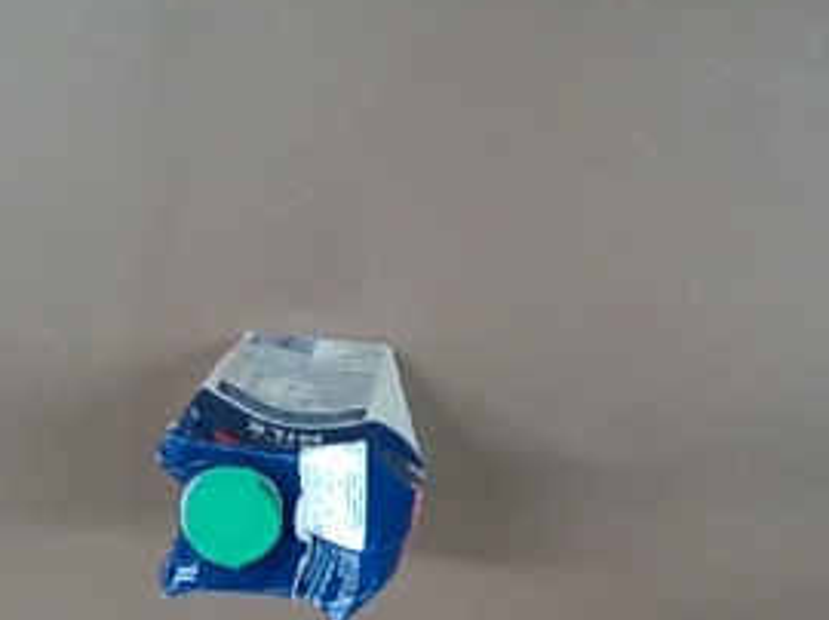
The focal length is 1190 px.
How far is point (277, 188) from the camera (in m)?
0.553
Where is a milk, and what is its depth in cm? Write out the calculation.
Pixel: (290, 514)
Edges: (157, 451), (417, 494)
Span in pixels = sqrt((417 - 157)^2 + (494 - 451)^2) = 264 px
Actual span: about 8.9 cm
Distance from the camera = focal length * actual span / span in pixels = 1190 * 8.9 / 264 = 40.1 cm
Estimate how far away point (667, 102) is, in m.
0.545
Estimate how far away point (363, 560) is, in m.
0.393
